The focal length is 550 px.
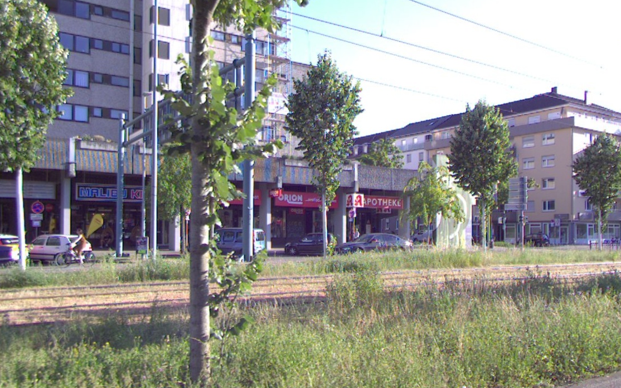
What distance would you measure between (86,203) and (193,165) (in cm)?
3833

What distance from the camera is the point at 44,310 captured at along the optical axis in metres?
7.99

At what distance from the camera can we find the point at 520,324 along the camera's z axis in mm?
6653

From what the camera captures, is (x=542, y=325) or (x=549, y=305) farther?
(x=549, y=305)

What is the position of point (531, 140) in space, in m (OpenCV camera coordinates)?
(28.93, -6.63, 72.81)

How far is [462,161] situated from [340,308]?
62.6 feet

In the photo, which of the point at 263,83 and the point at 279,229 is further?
the point at 279,229

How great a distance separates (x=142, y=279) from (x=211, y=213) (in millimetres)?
9612

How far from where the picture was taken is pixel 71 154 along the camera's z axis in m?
32.4

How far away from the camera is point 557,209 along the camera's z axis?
69.2 metres

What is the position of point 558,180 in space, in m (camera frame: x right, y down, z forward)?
(31.12, -1.56, 69.51)

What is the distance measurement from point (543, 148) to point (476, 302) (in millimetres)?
68919

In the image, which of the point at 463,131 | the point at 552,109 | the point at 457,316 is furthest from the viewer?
the point at 552,109

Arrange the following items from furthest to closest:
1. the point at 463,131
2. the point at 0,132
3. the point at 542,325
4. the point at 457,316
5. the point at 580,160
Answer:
the point at 580,160
the point at 463,131
the point at 0,132
the point at 457,316
the point at 542,325

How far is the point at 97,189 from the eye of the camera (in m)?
34.8

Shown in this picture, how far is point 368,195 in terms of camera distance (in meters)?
47.5

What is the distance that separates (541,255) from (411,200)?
1843 centimetres

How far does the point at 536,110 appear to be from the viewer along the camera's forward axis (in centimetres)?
7394

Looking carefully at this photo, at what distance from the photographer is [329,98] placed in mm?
19010

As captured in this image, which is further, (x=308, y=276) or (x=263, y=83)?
(x=308, y=276)

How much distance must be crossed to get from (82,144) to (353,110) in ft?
66.0

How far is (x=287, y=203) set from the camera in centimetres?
4892

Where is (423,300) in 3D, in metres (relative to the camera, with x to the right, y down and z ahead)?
(1.74, 1.58, 8.41)
